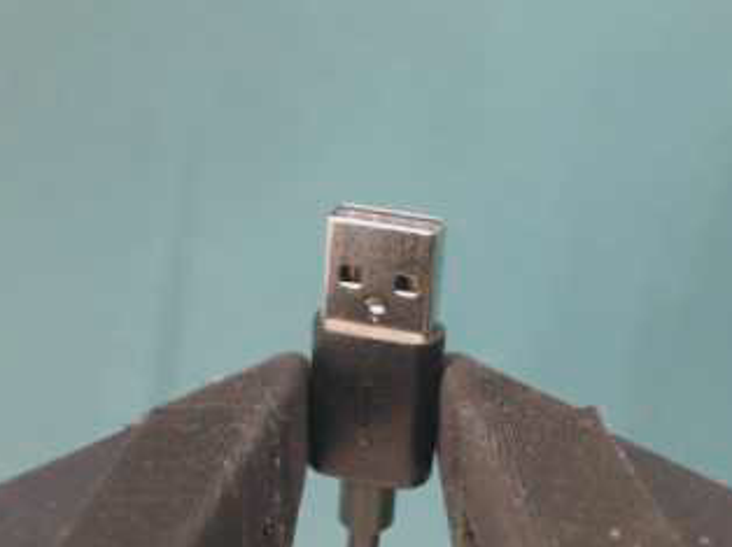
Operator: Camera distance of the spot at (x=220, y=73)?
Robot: 9.3 inches
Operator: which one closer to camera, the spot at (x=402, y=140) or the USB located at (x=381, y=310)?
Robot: the USB located at (x=381, y=310)
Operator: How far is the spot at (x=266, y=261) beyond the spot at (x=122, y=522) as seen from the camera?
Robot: 5.8 inches
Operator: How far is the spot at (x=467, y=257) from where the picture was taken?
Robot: 9.5 inches
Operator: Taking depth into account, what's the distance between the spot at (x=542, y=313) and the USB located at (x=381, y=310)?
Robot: 3.7 inches
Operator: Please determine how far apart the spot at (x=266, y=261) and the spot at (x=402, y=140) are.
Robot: 1.1 inches
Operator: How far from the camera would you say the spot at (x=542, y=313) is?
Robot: 9.6 inches
